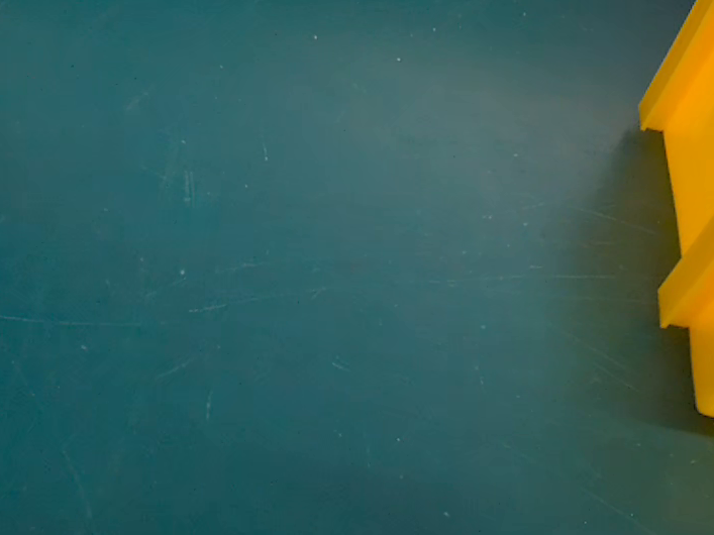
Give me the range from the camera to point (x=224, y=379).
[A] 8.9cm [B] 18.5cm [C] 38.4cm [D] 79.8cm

[B]

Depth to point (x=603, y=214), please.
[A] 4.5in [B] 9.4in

[B]

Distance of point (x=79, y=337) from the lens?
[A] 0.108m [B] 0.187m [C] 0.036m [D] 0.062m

[B]

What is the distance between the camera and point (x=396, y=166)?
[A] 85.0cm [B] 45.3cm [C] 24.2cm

[C]

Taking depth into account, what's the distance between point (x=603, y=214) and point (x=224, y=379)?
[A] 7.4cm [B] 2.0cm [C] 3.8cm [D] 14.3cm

[D]

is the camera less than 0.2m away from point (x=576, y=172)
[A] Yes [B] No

[B]

